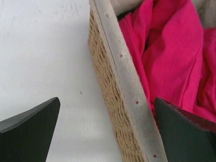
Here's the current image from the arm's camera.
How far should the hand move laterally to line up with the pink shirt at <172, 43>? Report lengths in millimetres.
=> right: 87 millimetres
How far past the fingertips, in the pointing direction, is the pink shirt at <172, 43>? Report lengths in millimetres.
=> 85 millimetres
